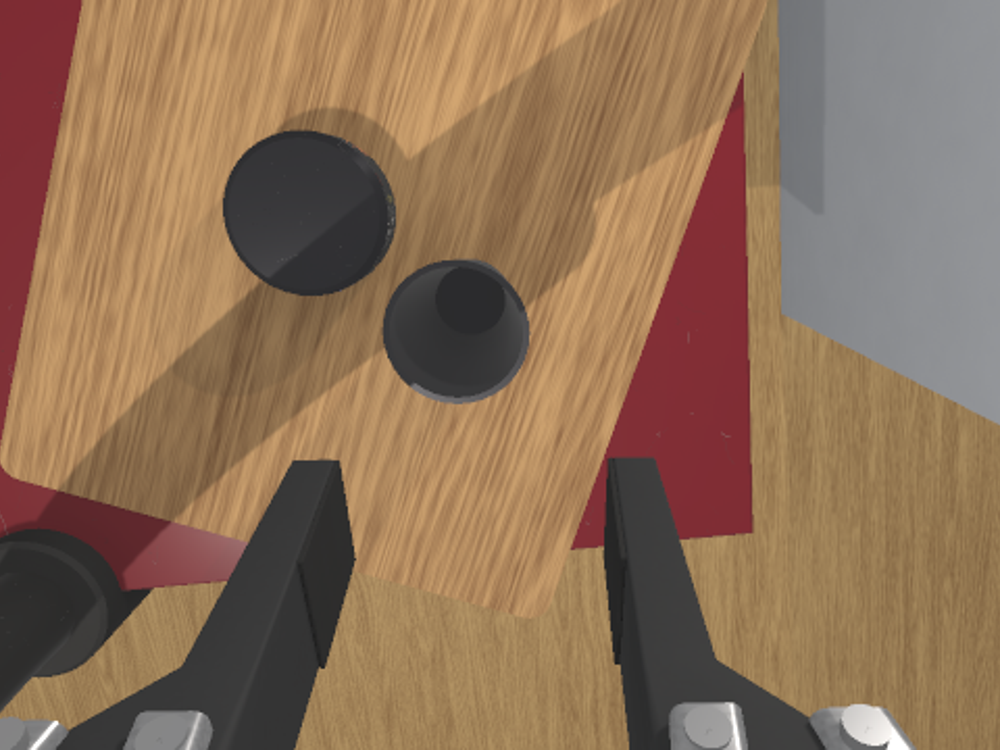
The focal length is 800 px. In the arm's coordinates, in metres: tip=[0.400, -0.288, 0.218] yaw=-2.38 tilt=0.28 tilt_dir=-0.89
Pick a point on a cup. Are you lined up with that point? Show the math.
Cup: at (457, 332)
Spot straight below the gripper: (506, 289)
Error right in the picture ~ -0.030 m
Error up in the picture ~ -0.036 m
Picture right, in the arm's axes = (cos(yaw), sin(yaw)) = (cos(-2.38), sin(-2.38)) = (-0.724, -0.690)
Picture up, in the arm's axes = (-sin(yaw), cos(yaw)) = (0.690, -0.724)
Move = error right * picture right + error up * picture up = -0.030 * (-0.724, -0.690) + (-0.036) * (0.690, -0.724) = (-0.003, 0.047) m
Goal = tip + move = (0.400, -0.288) + (-0.003, 0.047) = (0.397, -0.241) m
Length of the move = sqrt((-0.003)**2 + 0.047**2) = 0.047 m
Lined up (within 0.02 m)? 0.047 >= 0.02, so no
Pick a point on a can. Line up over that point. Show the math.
Can: at (309, 213)
Spot straight below the gripper: (506, 289)
Error right in the picture ~ -0.101 m
Error up in the picture ~ 0.033 m
Picture right, in the arm's axes = (cos(yaw), sin(yaw)) = (cos(-2.38), sin(-2.38)) = (-0.724, -0.690)
Picture up, in the arm's axes = (-sin(yaw), cos(yaw)) = (0.690, -0.724)
Move = error right * picture right + error up * picture up = -0.101 * (-0.724, -0.690) + 0.033 * (0.690, -0.724) = (0.096, 0.046) m
Goal = tip + move = (0.400, -0.288) + (0.096, 0.046) = (0.496, -0.242) m
Length of the move = sqrt(0.096**2 + 0.046**2) = 0.106 m
Already lined up (within 0.02 m)? 0.106 >= 0.02, so no
